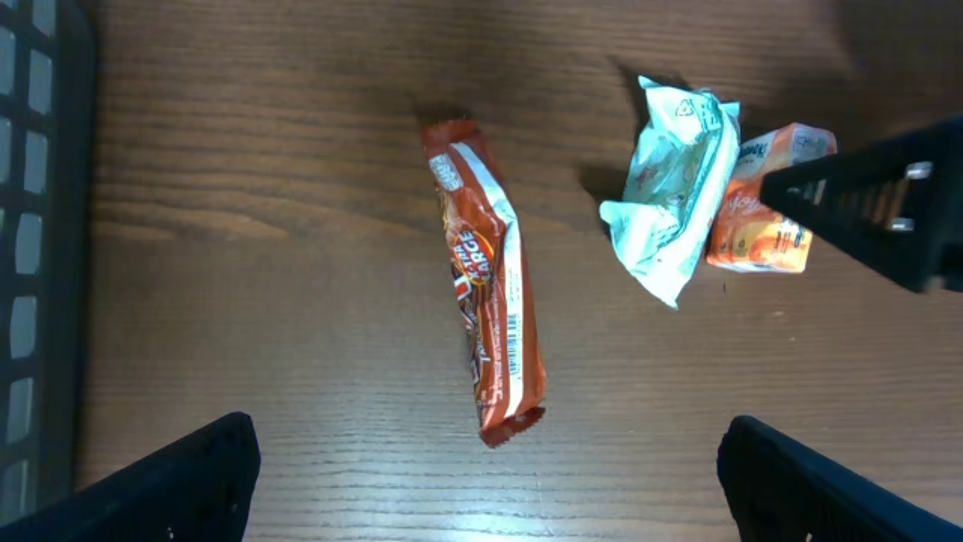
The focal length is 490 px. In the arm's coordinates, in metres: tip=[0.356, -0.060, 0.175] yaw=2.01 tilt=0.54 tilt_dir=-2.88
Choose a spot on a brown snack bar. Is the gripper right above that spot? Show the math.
Brown snack bar: at (483, 235)
Spot straight below the gripper: (449, 354)
Gap right in the picture ≈ 0.015 m
Gap up in the picture ≈ 0.063 m
Picture right, in the arm's axes = (cos(yaw), sin(yaw)) = (cos(2.01), sin(2.01)) = (-0.425, 0.905)
Picture up, in the arm's axes = (-sin(yaw), cos(yaw)) = (-0.905, -0.425)
Move = gap right × picture right + gap up × picture up = 0.015 × (-0.425, 0.905) + 0.063 × (-0.905, -0.425) = (-0.063, -0.013) m
New position = tip + move = (0.356, -0.060) + (-0.063, -0.013) = (0.293, -0.073) m
Distance to move = √((-0.063)² + (-0.013)²) = 0.064 m
Lined up (within 0.02 m)? 0.064 ≥ 0.02, so no
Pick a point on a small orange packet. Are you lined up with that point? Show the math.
Small orange packet: at (760, 241)
Spot straight below the gripper: (449, 354)
Gap right in the picture ≈ 0.156 m
Gap up in the picture ≈ 0.062 m
Picture right, in the arm's axes = (cos(yaw), sin(yaw)) = (cos(2.01), sin(2.01)) = (-0.425, 0.905)
Picture up, in the arm's axes = (-sin(yaw), cos(yaw)) = (-0.905, -0.425)
Move = gap right × picture right + gap up × picture up = 0.156 × (-0.425, 0.905) + 0.062 × (-0.905, -0.425) = (-0.122, 0.115) m
New position = tip + move = (0.356, -0.060) + (-0.122, 0.115) = (0.234, 0.055) m
Distance to move = √((-0.122)² + 0.115²) = 0.168 m
Lined up (within 0.02 m)? 0.168 ≥ 0.02, so no
